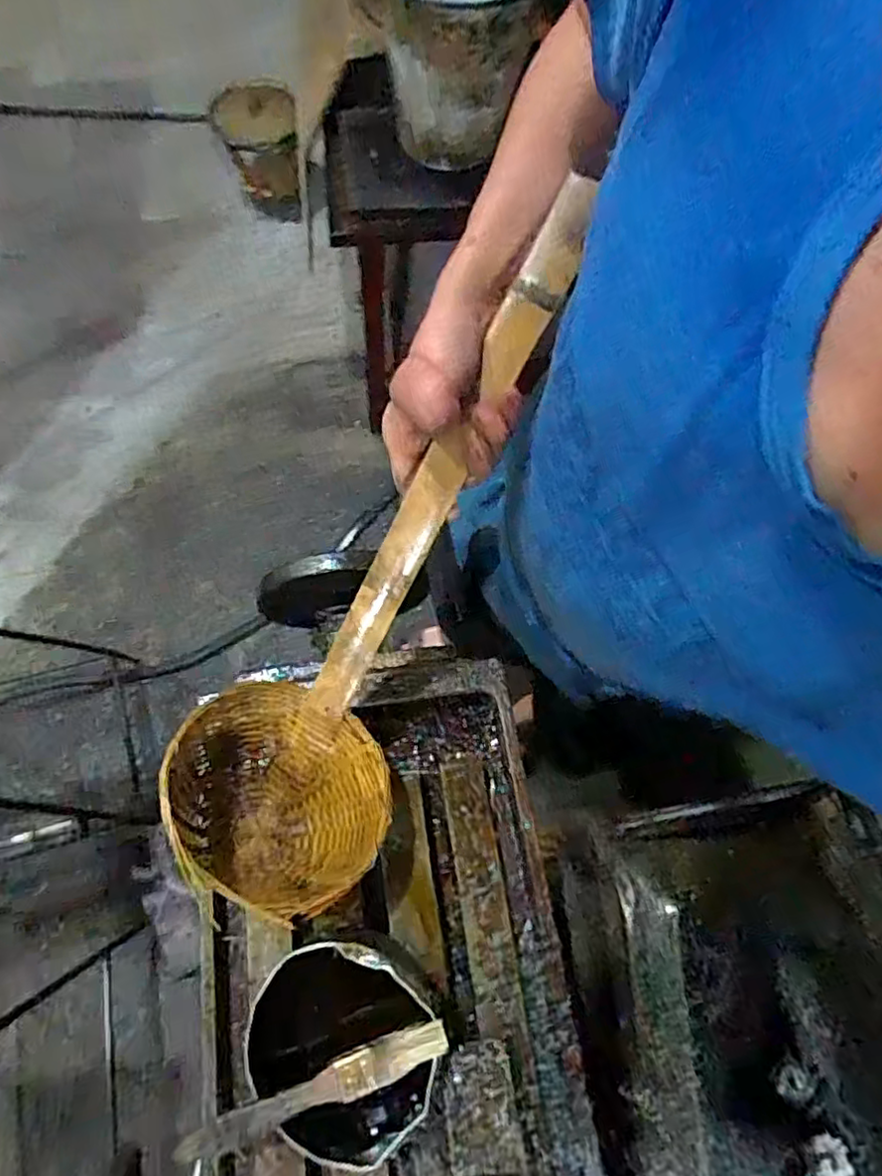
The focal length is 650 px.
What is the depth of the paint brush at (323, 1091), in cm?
35.7
